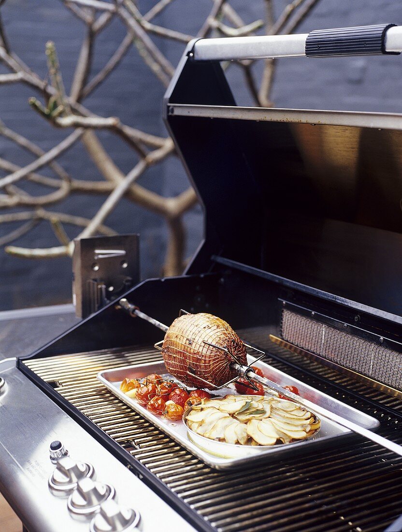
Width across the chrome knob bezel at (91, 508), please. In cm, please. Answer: Just about 6.3 centimetres.
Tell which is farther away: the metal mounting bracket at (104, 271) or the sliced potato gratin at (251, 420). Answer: The metal mounting bracket is the more distant one.
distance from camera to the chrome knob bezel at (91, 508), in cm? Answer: It's roughly 117.8 centimetres from the lens.
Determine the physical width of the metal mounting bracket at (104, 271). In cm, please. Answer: About 12.5 centimetres across.
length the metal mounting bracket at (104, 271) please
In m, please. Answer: 0.177 metres end to end.
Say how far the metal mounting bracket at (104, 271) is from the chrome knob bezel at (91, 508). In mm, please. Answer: Around 649 millimetres.
